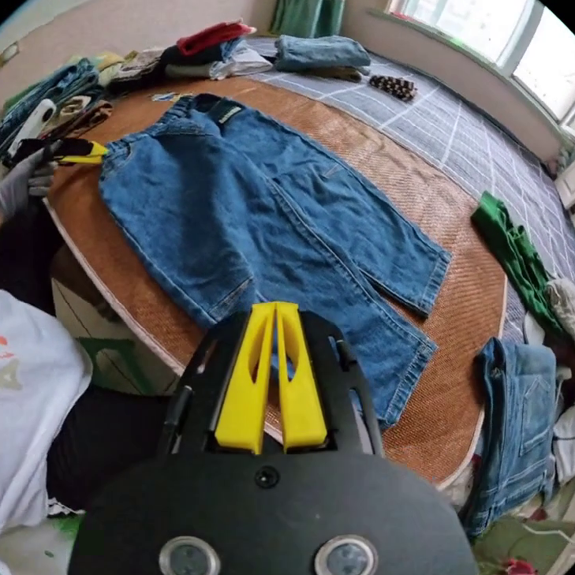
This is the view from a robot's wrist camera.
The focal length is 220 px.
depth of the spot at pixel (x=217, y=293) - 256 mm
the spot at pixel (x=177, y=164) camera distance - 311 mm
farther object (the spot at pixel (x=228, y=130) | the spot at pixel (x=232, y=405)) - the spot at pixel (x=228, y=130)
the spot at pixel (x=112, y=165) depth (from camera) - 286 mm
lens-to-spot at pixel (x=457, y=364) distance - 264 mm
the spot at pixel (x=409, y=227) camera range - 347 mm
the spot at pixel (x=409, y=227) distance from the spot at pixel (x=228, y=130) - 389 mm
